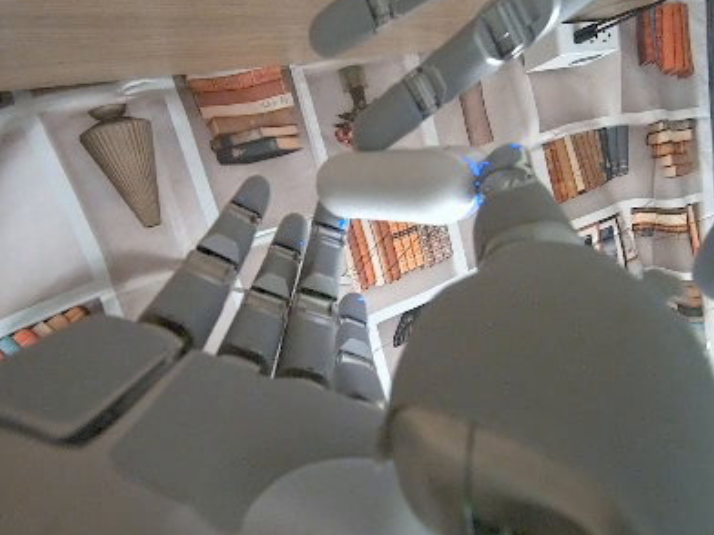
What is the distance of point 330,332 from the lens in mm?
134

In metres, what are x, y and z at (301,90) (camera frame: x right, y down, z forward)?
(-0.077, -0.224, 0.564)

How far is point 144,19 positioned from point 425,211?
367 mm

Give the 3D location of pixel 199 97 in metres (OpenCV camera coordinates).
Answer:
(-0.199, -0.197, 0.510)

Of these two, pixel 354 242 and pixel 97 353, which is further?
pixel 354 242

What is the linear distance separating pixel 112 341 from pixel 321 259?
0.08 metres

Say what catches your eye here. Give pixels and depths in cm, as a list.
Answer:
- case (399, 184): 13.1 cm

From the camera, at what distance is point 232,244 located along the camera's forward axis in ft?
0.45

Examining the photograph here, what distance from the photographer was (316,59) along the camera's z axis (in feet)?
1.80

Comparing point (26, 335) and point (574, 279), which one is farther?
point (26, 335)

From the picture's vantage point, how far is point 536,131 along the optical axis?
728mm

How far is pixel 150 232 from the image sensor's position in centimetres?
50.9

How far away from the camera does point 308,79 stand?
56.7 cm

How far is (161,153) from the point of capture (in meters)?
0.49

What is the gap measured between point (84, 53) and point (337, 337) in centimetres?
42.1

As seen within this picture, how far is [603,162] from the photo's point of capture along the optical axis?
0.79 metres

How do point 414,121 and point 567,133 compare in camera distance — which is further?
point 567,133

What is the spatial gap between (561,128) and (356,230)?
436 millimetres
